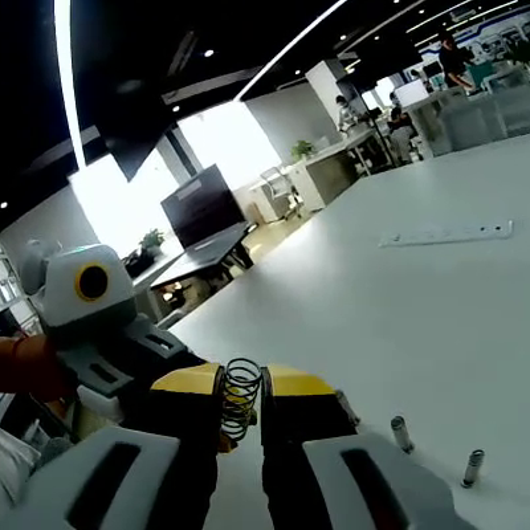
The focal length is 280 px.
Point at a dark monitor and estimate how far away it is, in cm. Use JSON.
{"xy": [202, 208], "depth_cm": 104.1}
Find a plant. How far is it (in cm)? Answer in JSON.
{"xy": [302, 149], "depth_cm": 443.0}
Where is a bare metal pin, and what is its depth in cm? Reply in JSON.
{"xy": [399, 427], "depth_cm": 15.4}
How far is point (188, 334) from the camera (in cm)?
66.7
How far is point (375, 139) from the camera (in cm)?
378.3
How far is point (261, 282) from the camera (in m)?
0.736
